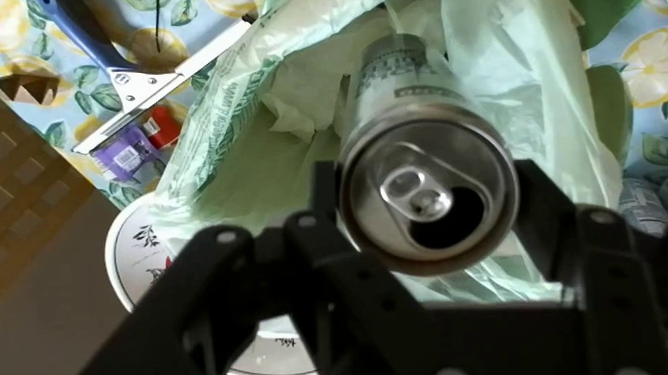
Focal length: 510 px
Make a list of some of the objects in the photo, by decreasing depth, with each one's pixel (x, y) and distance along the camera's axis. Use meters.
- purple package: [120, 158]; 0.589 m
- red plastic object: [161, 129]; 0.580 m
- green fabric: [613, 109]; 0.343 m

